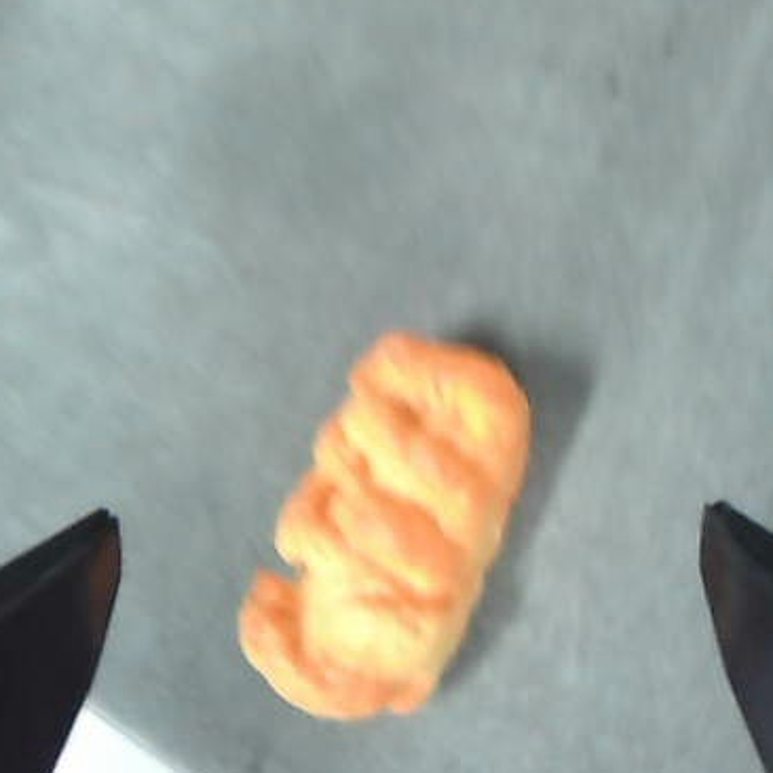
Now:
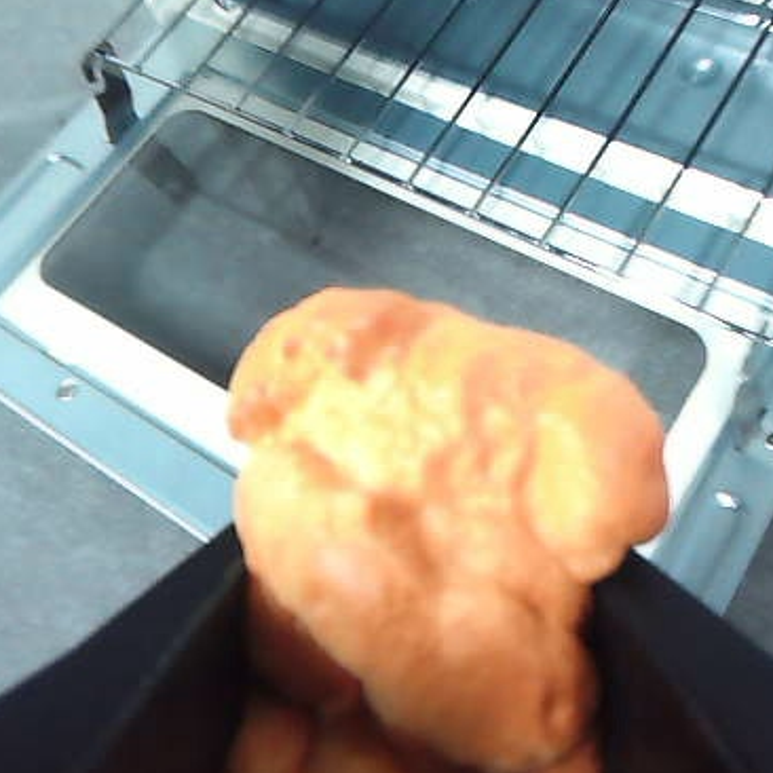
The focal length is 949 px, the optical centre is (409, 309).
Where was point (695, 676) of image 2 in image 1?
on the gripper
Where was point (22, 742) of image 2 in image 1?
on the gripper
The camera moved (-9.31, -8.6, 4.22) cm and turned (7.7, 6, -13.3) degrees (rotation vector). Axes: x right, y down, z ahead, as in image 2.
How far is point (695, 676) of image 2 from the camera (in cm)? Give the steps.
Same point in image 1: it moves with the camera, so can't triangulate
Depth ≈ 8.1 cm
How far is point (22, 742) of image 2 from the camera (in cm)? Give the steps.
Same point in image 1: it moves with the camera, so can't triangulate
Depth ≈ 7.2 cm
